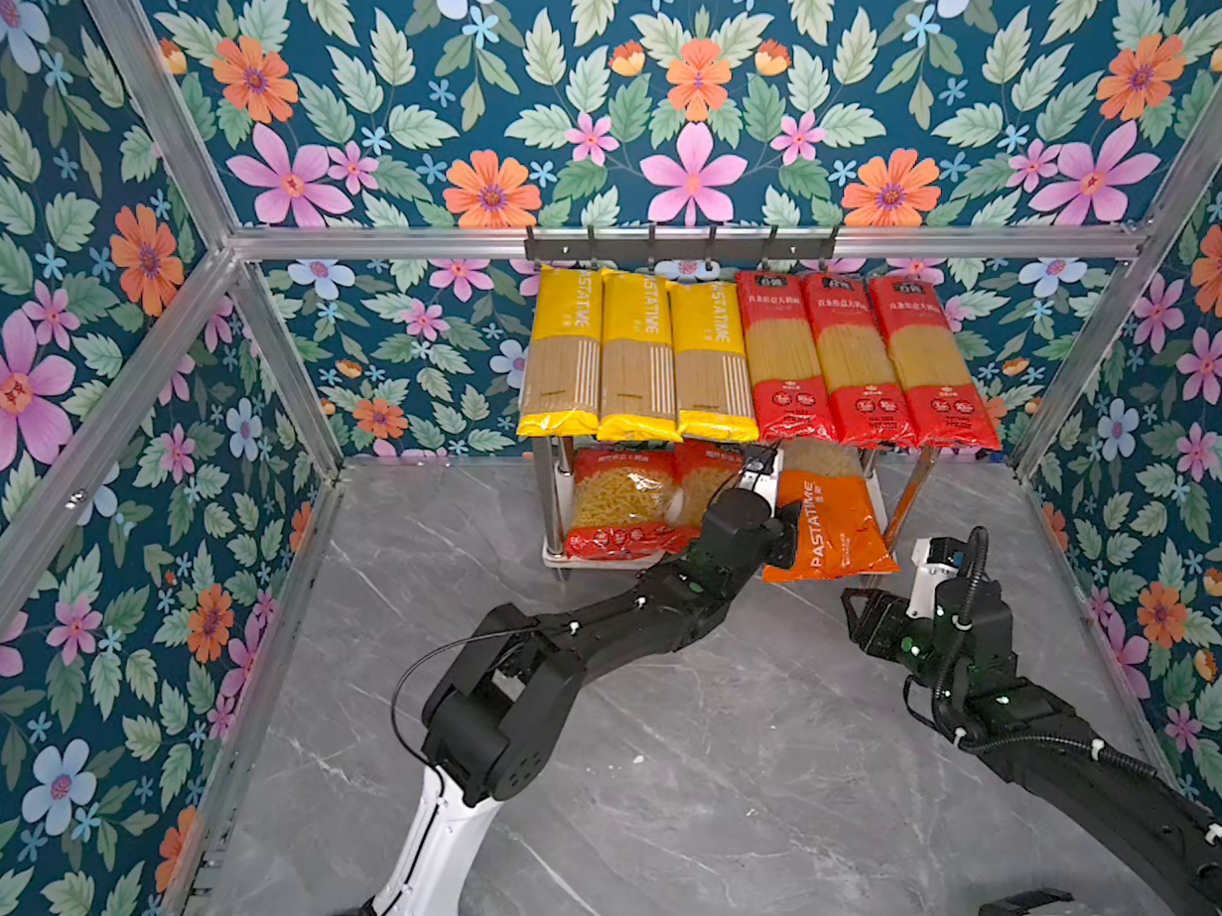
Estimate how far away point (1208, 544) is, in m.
0.881
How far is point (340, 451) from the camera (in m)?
1.264
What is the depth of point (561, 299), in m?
0.894
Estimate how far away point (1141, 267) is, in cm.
95.3
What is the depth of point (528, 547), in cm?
111.5
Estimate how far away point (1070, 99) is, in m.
0.825
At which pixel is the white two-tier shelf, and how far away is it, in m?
(553, 555), 1.030 m
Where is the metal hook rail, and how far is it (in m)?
(712, 250), 0.933 m
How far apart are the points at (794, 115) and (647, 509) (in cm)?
52.1
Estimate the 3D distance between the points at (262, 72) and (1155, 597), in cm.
127.1
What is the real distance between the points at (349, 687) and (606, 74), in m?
0.815
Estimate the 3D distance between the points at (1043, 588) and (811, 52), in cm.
78.8
